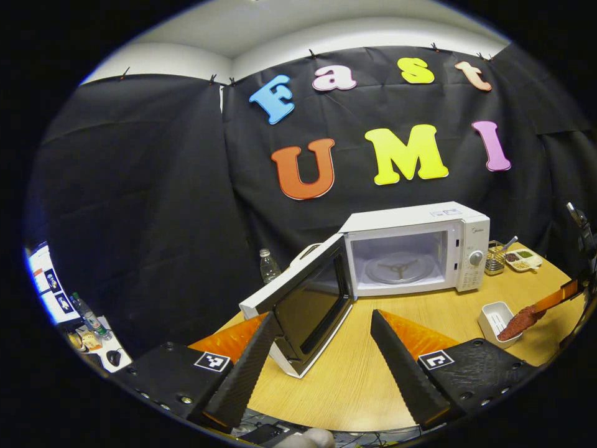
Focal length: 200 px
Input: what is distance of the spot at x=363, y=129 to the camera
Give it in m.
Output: 0.769 m.
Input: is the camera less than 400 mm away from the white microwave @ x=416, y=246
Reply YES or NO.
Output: NO.
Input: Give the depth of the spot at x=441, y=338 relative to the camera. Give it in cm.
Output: 7.3 cm.
